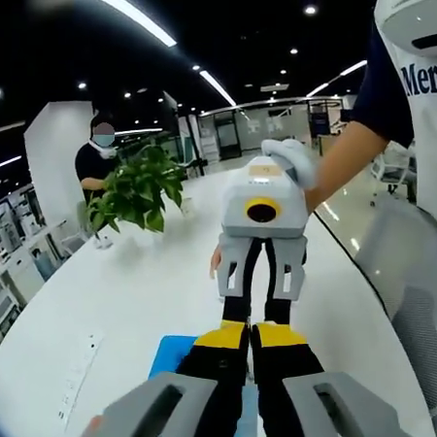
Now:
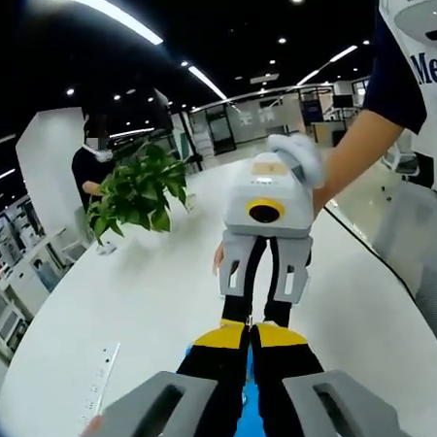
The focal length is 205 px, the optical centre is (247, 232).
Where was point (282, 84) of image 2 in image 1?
[292, 95]
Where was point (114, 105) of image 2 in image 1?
[124, 102]
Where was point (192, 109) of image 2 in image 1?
[201, 113]
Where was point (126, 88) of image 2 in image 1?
[138, 87]
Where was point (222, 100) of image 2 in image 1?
[232, 106]
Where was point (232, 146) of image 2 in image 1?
[238, 152]
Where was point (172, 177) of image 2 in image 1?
[169, 180]
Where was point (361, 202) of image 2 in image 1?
[360, 217]
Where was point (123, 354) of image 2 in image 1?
[109, 341]
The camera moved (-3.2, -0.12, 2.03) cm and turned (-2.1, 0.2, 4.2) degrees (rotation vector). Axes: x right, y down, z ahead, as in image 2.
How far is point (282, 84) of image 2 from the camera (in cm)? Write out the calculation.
Same point in image 1: (292, 95)
Lens distortion: too large to triangulate
Estimated depth: about 485.9 cm
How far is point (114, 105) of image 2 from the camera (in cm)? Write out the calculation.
Same point in image 1: (124, 102)
Lens distortion: too large to triangulate
Estimated depth: about 292.0 cm
